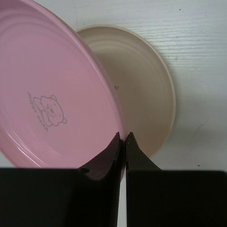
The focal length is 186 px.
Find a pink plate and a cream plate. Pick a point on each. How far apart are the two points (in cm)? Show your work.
Pink plate: at (39, 94), depth ≈ 18.3 cm
Cream plate: at (147, 80), depth ≈ 25.0 cm
Offset across the image ≈ 11.6 cm
Depth offset = 25.0 - 18.3 = 6.7 cm
Total distance = √(offset across the image² + depth offset²) = √(11.6² + 6.7²) = 13.4 cm
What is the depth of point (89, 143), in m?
0.181
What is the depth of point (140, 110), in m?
0.260
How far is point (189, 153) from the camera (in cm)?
25.5
